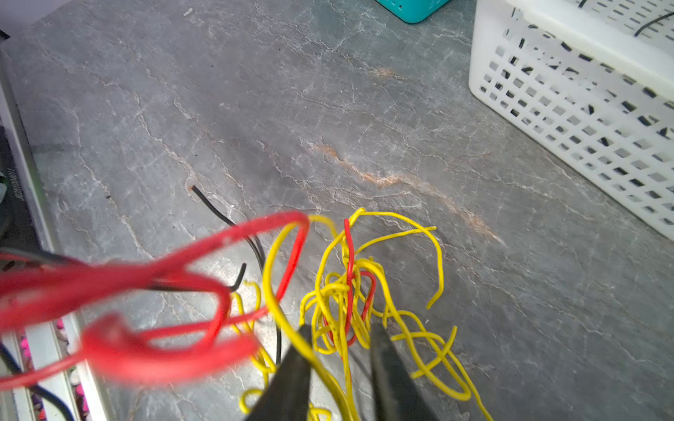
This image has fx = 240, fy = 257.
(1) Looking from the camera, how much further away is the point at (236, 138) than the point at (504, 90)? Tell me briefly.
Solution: Looks like 5.6 centimetres.
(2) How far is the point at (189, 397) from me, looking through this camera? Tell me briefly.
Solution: About 17.1 centimetres.
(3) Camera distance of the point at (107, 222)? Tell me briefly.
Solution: Approximately 22.3 centimetres.
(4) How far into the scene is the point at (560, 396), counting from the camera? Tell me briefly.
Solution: Roughly 15.0 centimetres.
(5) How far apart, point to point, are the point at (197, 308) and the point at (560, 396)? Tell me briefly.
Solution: About 26.1 centimetres, straight-line.
